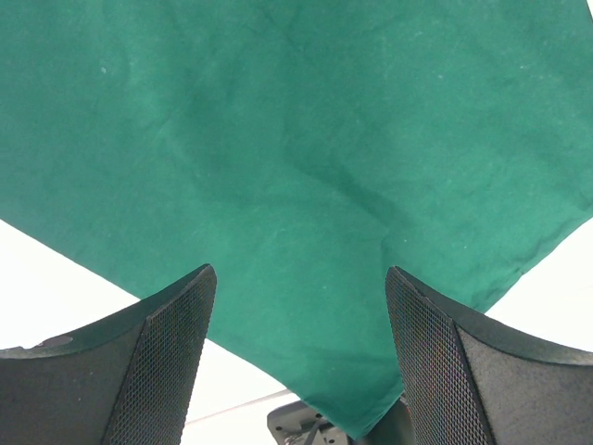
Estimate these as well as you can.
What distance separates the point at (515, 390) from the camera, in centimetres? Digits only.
5.9
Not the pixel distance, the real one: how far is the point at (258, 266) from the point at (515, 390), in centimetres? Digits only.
23.2
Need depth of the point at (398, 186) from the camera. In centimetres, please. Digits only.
26.2
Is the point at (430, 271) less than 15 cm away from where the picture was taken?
no
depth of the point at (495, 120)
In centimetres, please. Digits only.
24.8
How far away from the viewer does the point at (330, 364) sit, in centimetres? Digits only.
32.6
